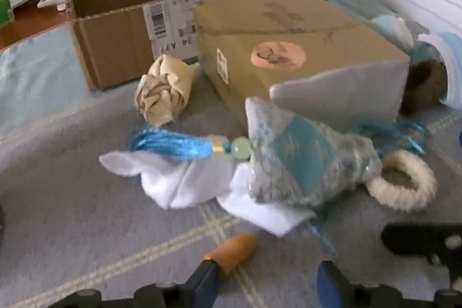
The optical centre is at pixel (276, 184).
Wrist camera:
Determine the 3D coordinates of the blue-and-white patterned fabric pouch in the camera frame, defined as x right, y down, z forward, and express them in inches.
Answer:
(0.6, -0.4, 6.5)
